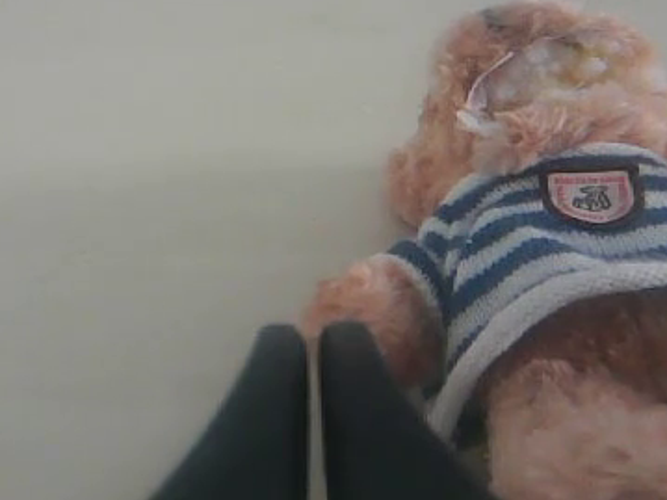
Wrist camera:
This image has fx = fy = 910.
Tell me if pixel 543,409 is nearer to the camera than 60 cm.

yes

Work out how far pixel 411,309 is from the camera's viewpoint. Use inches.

11.7 in or so.

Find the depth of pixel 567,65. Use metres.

It's 0.357 m away.

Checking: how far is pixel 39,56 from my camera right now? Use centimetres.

I'd say 58.6 cm.

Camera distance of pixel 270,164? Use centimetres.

Estimated at 47.1 cm.

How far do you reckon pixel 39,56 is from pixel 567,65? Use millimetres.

About 369 mm, straight-line.

